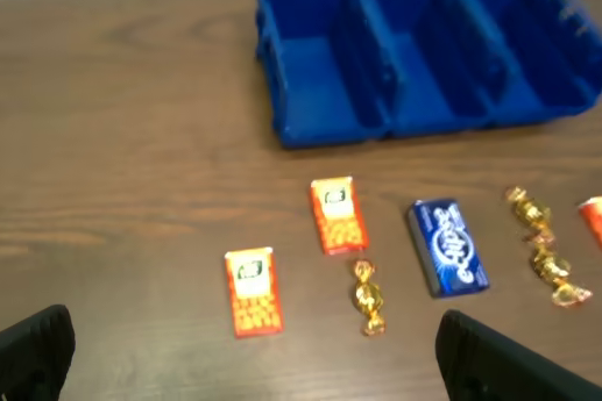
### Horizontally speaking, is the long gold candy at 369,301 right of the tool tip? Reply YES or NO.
YES

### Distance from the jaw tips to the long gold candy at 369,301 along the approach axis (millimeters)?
Approx. 155 mm

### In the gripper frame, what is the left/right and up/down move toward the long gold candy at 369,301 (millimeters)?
84 mm to the right and 129 mm down

